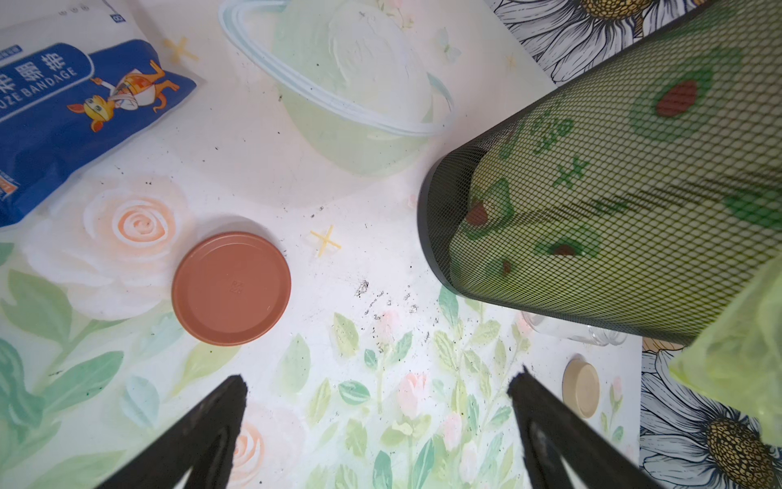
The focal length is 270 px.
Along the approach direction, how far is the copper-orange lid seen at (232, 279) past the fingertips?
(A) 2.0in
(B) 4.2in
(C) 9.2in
(B) 4.2in
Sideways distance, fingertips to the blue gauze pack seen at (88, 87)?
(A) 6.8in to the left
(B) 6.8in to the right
(A) 6.8in to the left
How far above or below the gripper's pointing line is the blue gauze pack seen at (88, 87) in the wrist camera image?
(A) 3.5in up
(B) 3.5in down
(A) 3.5in up
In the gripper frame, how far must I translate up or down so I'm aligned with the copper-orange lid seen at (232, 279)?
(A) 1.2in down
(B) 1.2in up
(A) 1.2in down
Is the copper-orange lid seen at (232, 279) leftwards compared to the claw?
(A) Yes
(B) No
(A) Yes
